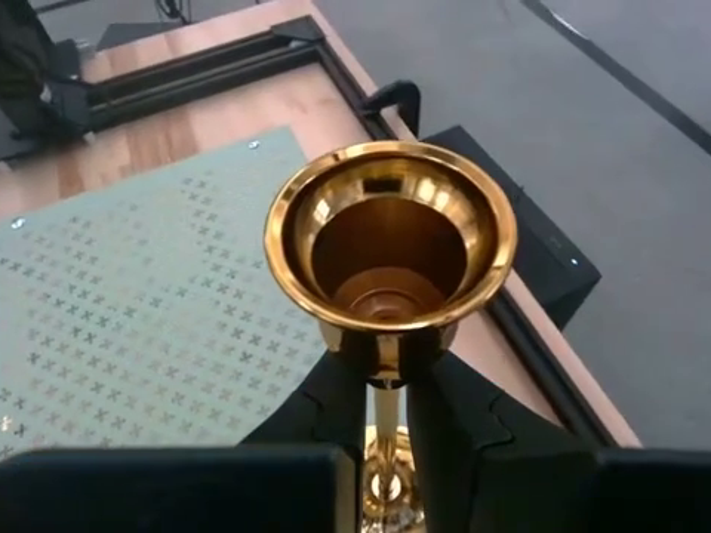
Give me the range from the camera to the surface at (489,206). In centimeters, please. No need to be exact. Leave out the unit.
9
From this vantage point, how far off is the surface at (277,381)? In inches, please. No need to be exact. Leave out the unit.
10
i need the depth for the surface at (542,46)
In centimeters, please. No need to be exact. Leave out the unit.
205
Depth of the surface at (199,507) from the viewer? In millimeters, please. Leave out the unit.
35
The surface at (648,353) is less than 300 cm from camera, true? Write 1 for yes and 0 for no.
1
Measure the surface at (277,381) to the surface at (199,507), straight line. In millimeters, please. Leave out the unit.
225
